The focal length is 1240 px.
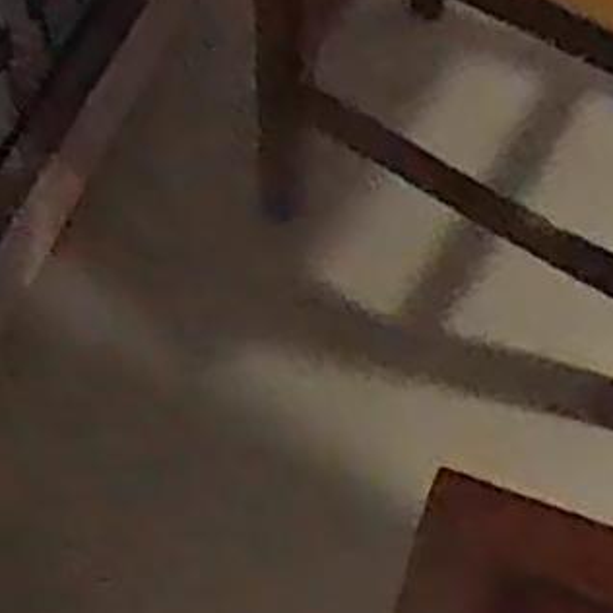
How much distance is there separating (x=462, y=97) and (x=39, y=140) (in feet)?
1.282

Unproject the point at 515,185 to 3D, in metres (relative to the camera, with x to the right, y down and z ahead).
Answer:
(0.193, -0.113, 1.163)

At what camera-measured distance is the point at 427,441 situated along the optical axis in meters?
1.080

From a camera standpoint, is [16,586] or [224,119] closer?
[16,586]

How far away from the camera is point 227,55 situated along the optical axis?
1.267m

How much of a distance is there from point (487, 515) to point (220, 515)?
2.716 ft

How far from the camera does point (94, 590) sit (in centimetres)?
105.9

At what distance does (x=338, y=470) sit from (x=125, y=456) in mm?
185

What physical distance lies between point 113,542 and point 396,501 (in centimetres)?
24.5

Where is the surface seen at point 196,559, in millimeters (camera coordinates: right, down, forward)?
(-95, 216, 1082)

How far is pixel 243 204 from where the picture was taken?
52.65 inches

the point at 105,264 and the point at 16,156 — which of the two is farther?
the point at 105,264

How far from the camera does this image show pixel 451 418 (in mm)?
1062

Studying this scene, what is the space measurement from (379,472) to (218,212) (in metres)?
0.362

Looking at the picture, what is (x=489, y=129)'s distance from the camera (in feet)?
3.848

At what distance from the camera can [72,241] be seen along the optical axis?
1.127 meters

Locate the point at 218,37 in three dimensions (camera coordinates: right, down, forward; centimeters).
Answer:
(-9.0, -27.4, 124.9)

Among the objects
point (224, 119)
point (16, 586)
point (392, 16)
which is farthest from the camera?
point (224, 119)

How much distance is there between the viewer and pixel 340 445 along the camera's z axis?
1.092 metres

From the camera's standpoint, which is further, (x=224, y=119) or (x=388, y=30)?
(x=224, y=119)

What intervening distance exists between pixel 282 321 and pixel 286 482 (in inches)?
9.52

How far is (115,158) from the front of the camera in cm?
116.7

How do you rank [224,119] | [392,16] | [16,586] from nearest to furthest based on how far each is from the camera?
[16,586]
[392,16]
[224,119]
